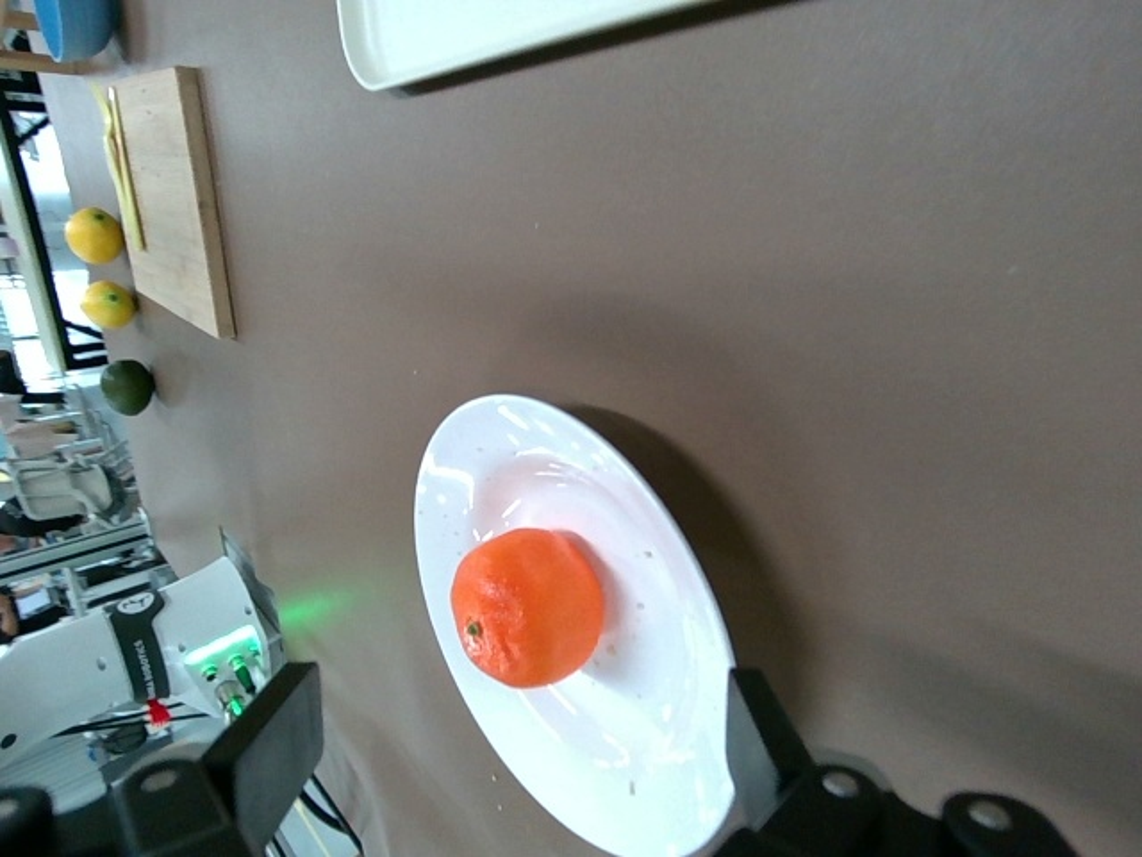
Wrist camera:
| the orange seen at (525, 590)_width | 70 mm |
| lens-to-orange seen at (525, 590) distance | 302 mm |
